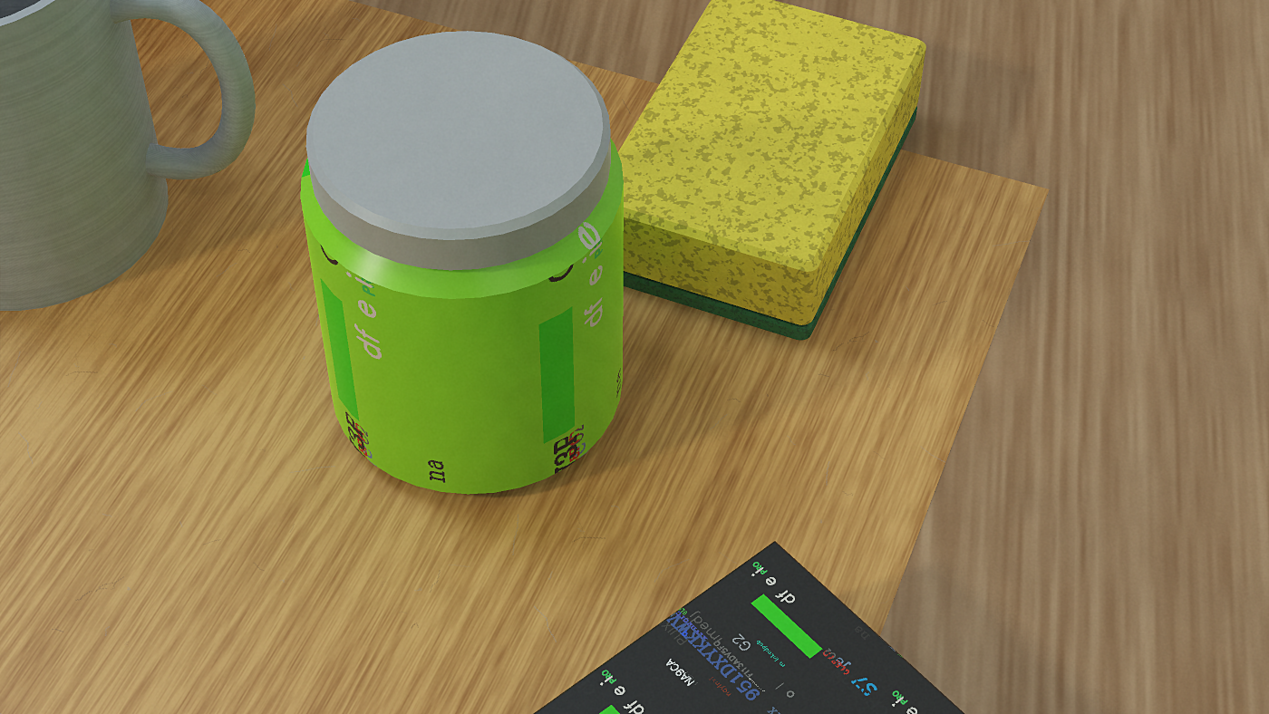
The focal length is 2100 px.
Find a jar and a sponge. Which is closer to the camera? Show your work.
Jar: at (467, 259), depth ≈ 53.2 cm
Sponge: at (764, 160), depth ≈ 65.1 cm
Depths: 53.2 < 65.1
Answer: jar
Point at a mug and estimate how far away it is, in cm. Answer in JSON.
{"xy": [95, 140], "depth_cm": 62.3}
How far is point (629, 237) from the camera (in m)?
0.64
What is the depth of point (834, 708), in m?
0.52
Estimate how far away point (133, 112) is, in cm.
63.9
